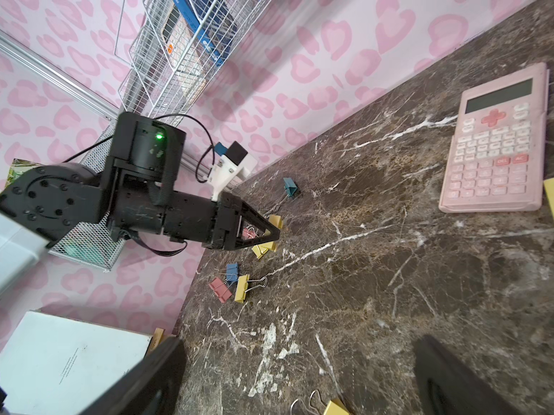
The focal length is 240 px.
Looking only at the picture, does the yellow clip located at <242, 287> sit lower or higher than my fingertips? The yellow clip located at <242, 287> is higher in the picture.
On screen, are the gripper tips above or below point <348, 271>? The gripper tips appear below point <348, 271> in the 2D image.
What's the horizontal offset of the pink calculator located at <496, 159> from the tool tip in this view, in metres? Should be 0.204m right.
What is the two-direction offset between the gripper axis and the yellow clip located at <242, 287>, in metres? Move the gripper 0.114m left and 0.262m down.
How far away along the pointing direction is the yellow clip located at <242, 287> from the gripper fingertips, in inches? Roughly 12.6in.
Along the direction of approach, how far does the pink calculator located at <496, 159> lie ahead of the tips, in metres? 0.182m in the pointing direction.
